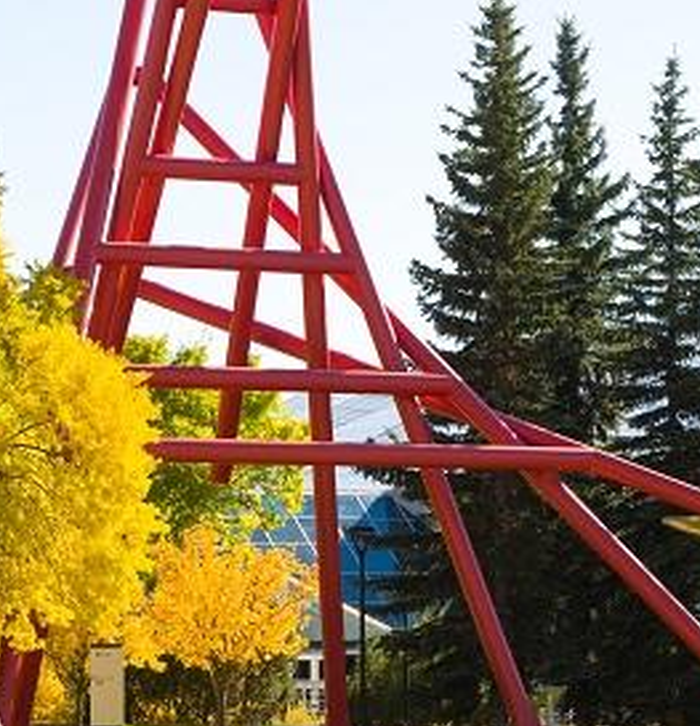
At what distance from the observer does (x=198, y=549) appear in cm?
5672

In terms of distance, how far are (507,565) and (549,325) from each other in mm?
5583

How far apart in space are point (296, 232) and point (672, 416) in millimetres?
13227

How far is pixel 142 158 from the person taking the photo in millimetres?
38329

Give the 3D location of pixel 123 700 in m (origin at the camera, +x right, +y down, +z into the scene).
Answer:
(-5.30, 7.92, 59.42)

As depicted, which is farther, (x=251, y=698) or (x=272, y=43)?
(x=251, y=698)

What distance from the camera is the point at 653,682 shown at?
1997 inches

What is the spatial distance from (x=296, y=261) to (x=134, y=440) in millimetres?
7432

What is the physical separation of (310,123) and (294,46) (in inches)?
48.9

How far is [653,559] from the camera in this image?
52.5m

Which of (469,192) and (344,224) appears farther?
(469,192)

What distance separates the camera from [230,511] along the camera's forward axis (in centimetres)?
6160

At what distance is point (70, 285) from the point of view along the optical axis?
114ft

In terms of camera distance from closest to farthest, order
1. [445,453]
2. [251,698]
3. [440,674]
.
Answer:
1. [445,453]
2. [440,674]
3. [251,698]

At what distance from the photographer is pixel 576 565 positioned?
53.2m

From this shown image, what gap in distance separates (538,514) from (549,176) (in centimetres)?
736

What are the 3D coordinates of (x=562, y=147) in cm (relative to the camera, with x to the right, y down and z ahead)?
(497, -504, 5837)

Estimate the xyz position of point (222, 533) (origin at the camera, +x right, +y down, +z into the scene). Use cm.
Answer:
(-320, 427, 6329)

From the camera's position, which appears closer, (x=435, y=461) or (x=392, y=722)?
(x=435, y=461)

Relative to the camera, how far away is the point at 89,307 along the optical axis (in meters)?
37.9

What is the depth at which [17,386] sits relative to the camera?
31599 mm

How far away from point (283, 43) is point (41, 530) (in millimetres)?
10333

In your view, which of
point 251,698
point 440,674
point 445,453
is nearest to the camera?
point 445,453
